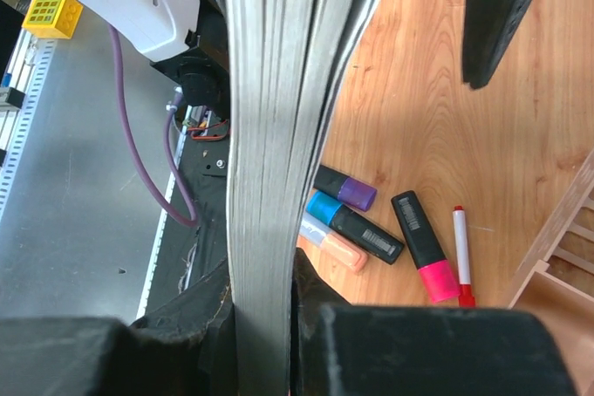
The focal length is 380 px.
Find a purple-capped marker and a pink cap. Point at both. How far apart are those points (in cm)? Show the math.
Purple-capped marker: at (338, 185), depth ≈ 38.5 cm
Pink cap: at (439, 278), depth ≈ 32.7 cm
Difference across the image ≈ 11.7 cm
Depth difference = 38.5 − 32.7 = 5.8 cm
Total distance = √(difference across the image² + depth difference²) = √(11.7² + 5.8²) = 13.1 cm
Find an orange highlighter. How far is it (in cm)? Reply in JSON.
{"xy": [315, 231], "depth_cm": 38.4}
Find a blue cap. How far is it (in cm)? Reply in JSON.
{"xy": [323, 205], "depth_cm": 38.7}
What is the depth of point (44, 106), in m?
0.643
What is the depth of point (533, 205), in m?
0.327
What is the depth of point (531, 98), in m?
0.347
